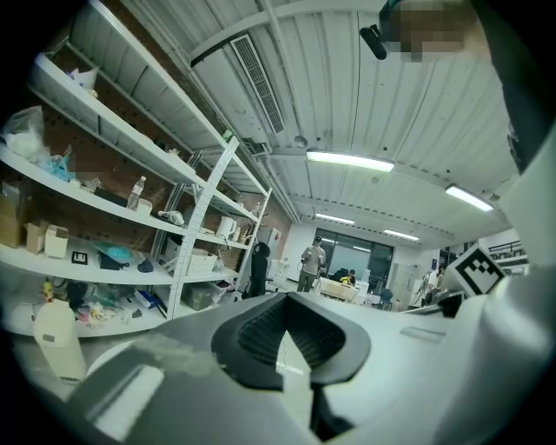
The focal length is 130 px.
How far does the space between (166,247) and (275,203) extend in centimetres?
298.7

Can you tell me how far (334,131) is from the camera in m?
1.539

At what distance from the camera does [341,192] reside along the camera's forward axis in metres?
2.965

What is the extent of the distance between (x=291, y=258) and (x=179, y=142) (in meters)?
4.717

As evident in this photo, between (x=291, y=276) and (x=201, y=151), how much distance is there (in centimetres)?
466.3

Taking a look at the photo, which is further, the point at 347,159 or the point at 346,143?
the point at 346,143

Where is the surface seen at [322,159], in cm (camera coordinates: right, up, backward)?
(55.7, 92.3, -166.3)

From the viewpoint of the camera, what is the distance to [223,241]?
131.1cm

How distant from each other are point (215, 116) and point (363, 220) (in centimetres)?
466.9

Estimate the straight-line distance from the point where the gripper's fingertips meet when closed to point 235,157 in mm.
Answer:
1388

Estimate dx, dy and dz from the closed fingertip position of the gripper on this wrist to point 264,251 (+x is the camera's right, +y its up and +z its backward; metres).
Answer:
(-0.215, -0.245, -1.383)

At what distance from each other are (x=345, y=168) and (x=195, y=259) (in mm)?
2638

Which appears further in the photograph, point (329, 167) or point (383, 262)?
point (383, 262)

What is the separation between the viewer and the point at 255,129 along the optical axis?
5.081 feet

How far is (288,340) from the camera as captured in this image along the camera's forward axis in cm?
134.7

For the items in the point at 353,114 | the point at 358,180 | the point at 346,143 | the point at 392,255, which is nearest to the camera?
the point at 353,114

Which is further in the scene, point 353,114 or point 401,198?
point 401,198

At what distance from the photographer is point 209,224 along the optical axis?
5.929 feet

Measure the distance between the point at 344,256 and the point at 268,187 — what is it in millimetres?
3920

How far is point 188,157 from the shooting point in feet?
4.043

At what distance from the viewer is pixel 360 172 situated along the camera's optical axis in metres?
2.136

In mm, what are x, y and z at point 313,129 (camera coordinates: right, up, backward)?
(444, 1394, -1630)

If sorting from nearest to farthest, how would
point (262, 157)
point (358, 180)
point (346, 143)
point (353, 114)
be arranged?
point (353, 114), point (346, 143), point (262, 157), point (358, 180)

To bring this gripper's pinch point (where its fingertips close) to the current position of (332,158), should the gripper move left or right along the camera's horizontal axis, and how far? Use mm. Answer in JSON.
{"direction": "right", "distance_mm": 662}

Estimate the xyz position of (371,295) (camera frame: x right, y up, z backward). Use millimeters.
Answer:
(3146, -2453, -3814)

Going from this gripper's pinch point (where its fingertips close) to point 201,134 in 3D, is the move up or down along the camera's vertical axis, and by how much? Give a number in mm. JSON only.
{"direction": "up", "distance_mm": 879}

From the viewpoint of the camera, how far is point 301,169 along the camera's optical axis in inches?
104.63
